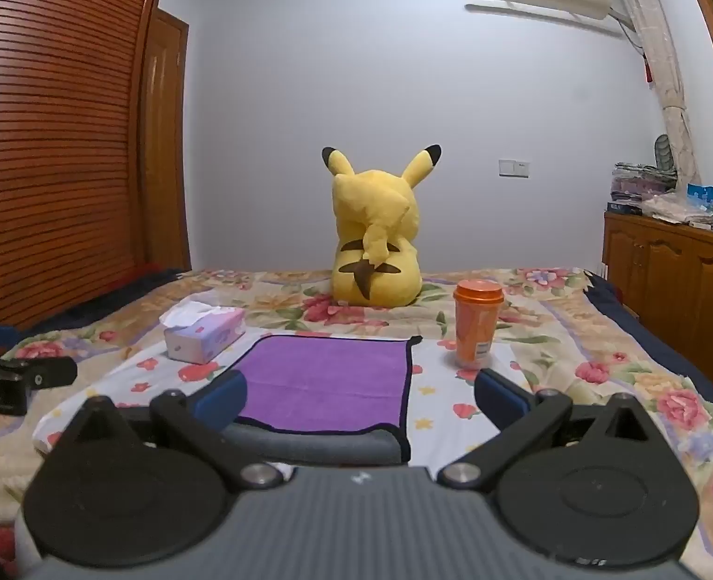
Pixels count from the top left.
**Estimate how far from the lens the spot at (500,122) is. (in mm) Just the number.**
1563

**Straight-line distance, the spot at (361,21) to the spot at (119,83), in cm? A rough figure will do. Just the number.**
138

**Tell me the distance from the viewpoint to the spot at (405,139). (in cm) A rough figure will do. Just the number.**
169

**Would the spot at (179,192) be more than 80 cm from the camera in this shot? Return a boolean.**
true

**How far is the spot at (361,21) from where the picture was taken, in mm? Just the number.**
1518

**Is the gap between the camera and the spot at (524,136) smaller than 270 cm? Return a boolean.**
true

